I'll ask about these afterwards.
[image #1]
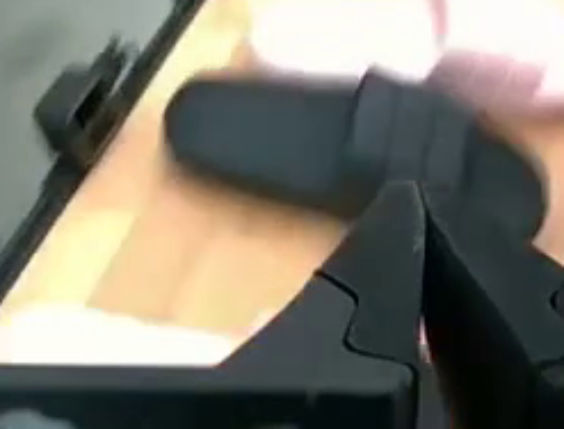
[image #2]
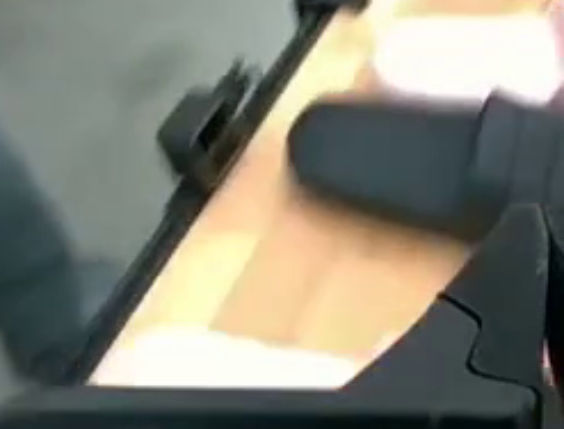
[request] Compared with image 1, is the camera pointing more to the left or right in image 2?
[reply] left
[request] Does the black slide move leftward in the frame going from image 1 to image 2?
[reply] no
